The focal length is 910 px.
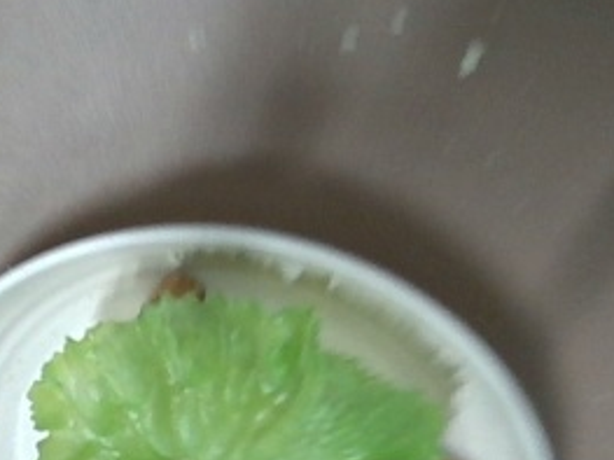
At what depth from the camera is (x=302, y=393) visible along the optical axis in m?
0.223

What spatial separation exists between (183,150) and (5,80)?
5.1cm

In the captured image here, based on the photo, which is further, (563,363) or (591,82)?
(563,363)

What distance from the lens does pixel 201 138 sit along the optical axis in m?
0.246

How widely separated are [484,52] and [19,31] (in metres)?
0.117

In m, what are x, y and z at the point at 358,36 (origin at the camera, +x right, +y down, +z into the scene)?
(0.012, -0.047, 0.233)

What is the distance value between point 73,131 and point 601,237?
144mm

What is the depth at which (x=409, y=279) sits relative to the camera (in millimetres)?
258

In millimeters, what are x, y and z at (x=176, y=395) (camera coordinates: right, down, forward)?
(-33, 42, 225)

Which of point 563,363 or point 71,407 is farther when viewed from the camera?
point 563,363

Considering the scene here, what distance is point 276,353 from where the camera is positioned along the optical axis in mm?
223

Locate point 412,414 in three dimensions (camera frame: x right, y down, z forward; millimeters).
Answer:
(27, 48, 234)

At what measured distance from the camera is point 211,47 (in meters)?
0.236

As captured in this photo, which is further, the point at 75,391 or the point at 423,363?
the point at 423,363

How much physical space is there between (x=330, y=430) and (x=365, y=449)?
0.036 feet

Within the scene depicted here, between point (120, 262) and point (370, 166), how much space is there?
71 mm

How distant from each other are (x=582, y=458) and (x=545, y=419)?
19 mm

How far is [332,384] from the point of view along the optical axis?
0.742 ft

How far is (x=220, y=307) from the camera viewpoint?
0.760 feet

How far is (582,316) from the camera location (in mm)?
259

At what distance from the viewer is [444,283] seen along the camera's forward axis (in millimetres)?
258
